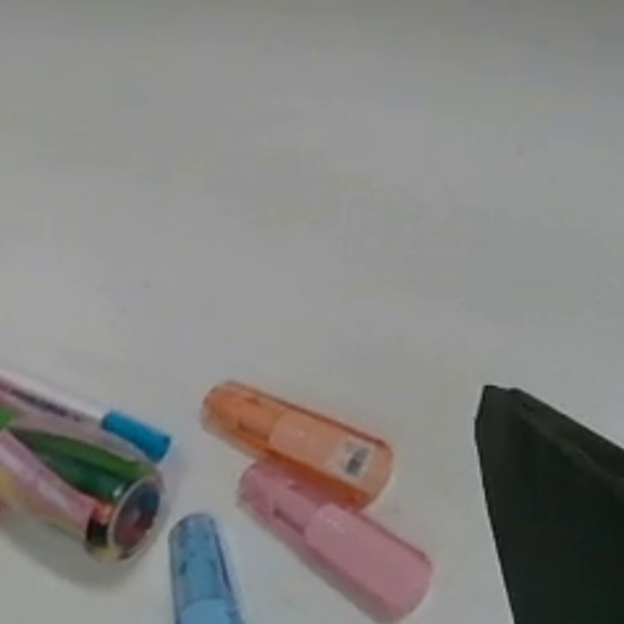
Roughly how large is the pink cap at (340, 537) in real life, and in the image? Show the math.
Physical span ≈ 8.5 cm
Endpoints: (252, 467), (420, 601)
Apparent span = √((420 - 252)² + (601 - 467)²) = 215 px
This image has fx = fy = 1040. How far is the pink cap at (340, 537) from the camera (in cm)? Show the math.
Depth = focal length × physical span / apparent span = 1040 × 8.5 / 215 = 41.1 cm
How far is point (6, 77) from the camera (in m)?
0.604
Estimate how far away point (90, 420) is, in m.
0.460
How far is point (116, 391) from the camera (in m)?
0.468
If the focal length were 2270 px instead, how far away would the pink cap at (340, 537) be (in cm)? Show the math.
Depth = focal length × physical span / apparent span = 2270 × 8.5 / 215 = 89.7 cm
